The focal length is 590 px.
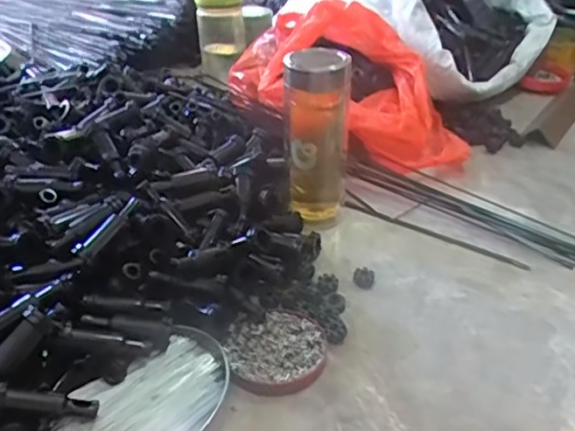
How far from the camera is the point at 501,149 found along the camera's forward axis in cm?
76.8

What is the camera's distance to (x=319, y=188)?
0.633 m

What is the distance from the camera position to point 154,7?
1027 mm

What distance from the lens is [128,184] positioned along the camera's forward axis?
517 millimetres

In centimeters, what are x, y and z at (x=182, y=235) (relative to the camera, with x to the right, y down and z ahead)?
(-9.0, 1.7, 50.5)

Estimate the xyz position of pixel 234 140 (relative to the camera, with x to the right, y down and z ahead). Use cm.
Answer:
(-5.9, -8.3, 65.1)

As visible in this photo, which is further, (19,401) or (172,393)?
(172,393)

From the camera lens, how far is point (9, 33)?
3.624ft

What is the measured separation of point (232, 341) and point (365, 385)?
109mm

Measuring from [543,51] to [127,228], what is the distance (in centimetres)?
75.1

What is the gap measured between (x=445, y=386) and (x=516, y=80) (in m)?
0.585

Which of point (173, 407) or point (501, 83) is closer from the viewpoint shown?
point (173, 407)

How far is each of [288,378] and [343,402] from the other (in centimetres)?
4.4

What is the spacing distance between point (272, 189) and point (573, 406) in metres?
0.350

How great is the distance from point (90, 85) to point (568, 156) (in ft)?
2.004

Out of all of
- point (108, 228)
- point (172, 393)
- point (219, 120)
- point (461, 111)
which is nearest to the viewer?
point (172, 393)

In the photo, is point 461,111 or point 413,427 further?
point 461,111

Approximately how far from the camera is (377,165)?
667 millimetres

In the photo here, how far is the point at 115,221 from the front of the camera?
1.527 feet

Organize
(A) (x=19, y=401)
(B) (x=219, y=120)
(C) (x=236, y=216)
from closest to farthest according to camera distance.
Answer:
(A) (x=19, y=401) → (C) (x=236, y=216) → (B) (x=219, y=120)

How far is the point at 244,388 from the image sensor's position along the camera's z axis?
1.438 feet

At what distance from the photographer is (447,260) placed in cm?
57.2

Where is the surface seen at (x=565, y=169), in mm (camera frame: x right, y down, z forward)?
(348, -58, 727)
